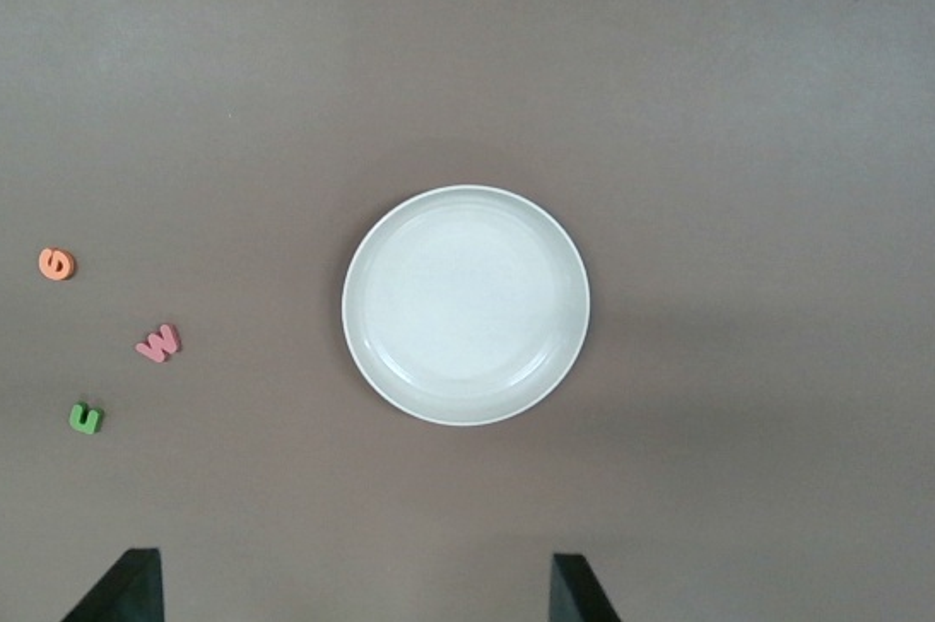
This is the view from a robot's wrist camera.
- If I want the fingers aimed exactly at the beige plate at pixel column 465, row 306, how do I shift them without going forward?
- Right: 0.064 m; up: 0.032 m
- Tell me the along-axis distance from the gripper's tips to the beige plate at pixel column 465, row 306.
- 0.391 m
